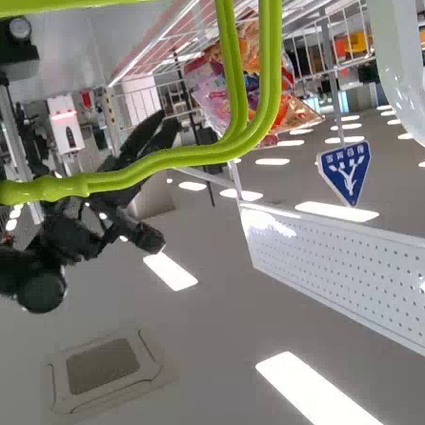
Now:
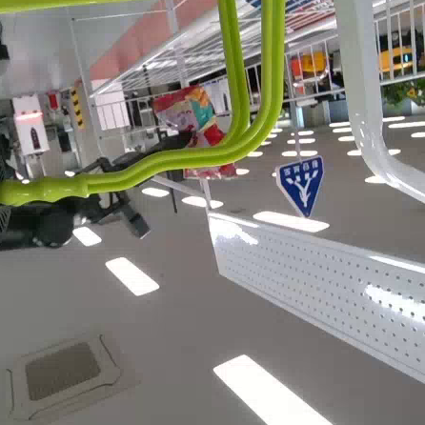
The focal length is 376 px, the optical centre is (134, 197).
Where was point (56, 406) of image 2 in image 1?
[97, 401]
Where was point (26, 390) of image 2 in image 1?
[67, 384]
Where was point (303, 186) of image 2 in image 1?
[348, 173]
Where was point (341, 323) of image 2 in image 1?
[389, 320]
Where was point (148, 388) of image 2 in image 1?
[188, 384]
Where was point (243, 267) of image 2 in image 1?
[278, 259]
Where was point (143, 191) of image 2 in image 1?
[180, 185]
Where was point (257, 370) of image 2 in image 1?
[302, 367]
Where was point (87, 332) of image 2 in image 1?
[126, 327]
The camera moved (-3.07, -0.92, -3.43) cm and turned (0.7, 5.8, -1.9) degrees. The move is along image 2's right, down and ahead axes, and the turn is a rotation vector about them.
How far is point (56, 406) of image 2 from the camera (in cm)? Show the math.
In image 1: (97, 401)
Lens distortion: small
Corrected for the turn = (97, 401) rotated by (-0.7, -5.8, 1.9) degrees = (51, 408)
Parallax in x = 51 - 56 = -5 px, too small to triangulate
Depth by eye ≈ 254.8 cm
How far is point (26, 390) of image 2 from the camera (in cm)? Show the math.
In image 1: (67, 384)
Lens distortion: small
Corrected for the turn = (67, 384) rotated by (-0.7, -5.8, 1.9) degrees = (20, 391)
Parallax in x = 20 - 26 = -6 px, too small to triangulate
Depth by eye ≈ 276.2 cm
